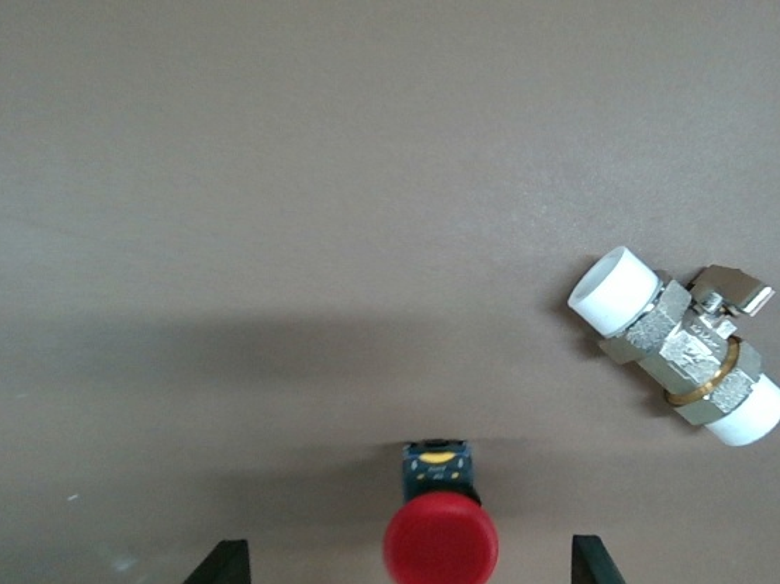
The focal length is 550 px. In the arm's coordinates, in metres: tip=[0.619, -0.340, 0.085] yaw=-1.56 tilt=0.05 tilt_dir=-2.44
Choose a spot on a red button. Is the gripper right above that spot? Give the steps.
Red button: at (439, 546)
Spot straight below the gripper: (414, 527)
Gap right in the picture ~ 0.008 m
Gap up in the picture ~ -0.007 m
Picture right, in the arm's axes = (cos(yaw), sin(yaw)) = (cos(-1.56), sin(-1.56)) = (0.011, -1.000)
Picture up, in the arm's axes = (-sin(yaw), cos(yaw)) = (1.000, 0.011)
Move = gap right * picture right + gap up * picture up = 0.008 * (0.011, -1.000) + (-0.007) * (1.000, 0.011) = (-0.007, -0.008) m
New position = tip + move = (0.619, -0.340) + (-0.007, -0.008) = (0.612, -0.348) m
Length of the move = sqrt((-0.007)**2 + (-0.008)**2) = 0.011 m
Lined up (within 0.02 m)? 0.011 < 0.02, so yes
